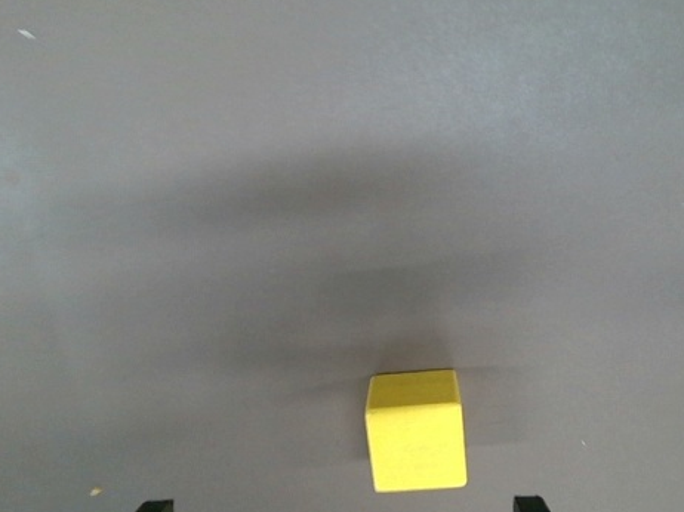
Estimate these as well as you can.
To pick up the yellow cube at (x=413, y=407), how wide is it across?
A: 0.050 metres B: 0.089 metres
A
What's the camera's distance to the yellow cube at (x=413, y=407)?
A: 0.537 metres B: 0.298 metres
B
